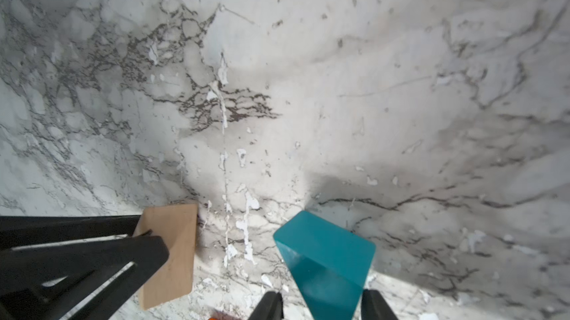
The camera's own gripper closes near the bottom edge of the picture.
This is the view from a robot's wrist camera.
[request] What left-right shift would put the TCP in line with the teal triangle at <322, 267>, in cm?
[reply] 0.2 cm to the right
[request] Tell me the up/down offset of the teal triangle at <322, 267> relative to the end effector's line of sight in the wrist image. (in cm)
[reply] 2.2 cm up
